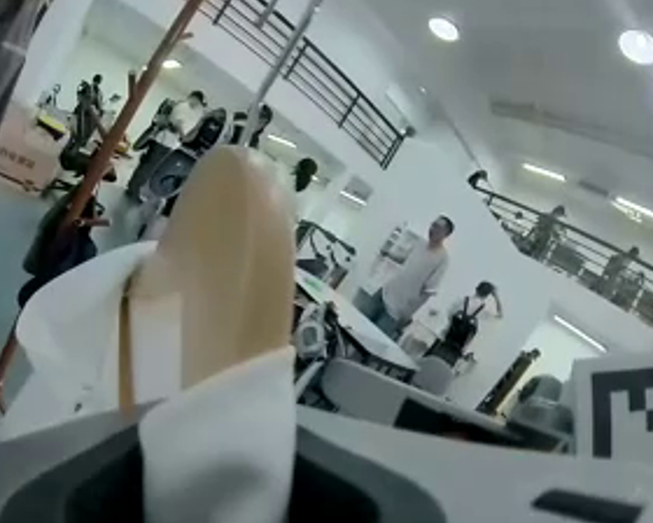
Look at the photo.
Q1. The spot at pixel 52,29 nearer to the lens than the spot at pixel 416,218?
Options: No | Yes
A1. Yes

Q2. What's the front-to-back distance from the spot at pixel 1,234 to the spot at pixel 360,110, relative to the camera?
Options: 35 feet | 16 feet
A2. 16 feet

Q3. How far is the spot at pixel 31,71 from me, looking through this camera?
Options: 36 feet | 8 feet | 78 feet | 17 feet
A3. 8 feet

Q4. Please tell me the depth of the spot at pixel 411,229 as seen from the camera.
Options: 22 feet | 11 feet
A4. 22 feet

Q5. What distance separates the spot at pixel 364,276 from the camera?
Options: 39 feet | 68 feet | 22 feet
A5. 22 feet

